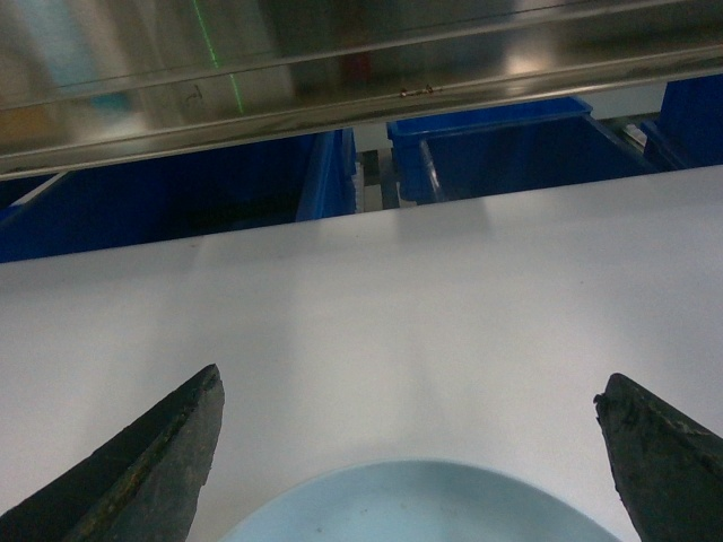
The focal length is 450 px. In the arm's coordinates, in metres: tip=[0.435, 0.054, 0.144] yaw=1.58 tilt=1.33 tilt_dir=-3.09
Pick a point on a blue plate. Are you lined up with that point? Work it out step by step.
Blue plate: at (418, 501)
Where the gripper would land if lowered vertically: (429, 518)
Gap right in the picture ≈ -0.004 m
Gap up in the picture ≈ 0.006 m
Picture right, in the arm's axes = (cos(yaw), sin(yaw)) = (cos(1.58), sin(1.58)) = (-0.009, 1.000)
Picture up, in the arm's axes = (-sin(yaw), cos(yaw)) = (-1.000, -0.009)
Move = gap right · picture right + gap up · picture up = -0.004 · (-0.009, 1.000) + 0.006 · (-1.000, -0.009) = (-0.006, -0.004) m
Goal = tip + move = (0.435, 0.054) + (-0.006, -0.004) = (0.429, 0.050) m
Distance to move = √((-0.006)² + (-0.004)²) = 0.007 m
Lined up (within 0.02 m)? 0.007 < 0.02, so yes
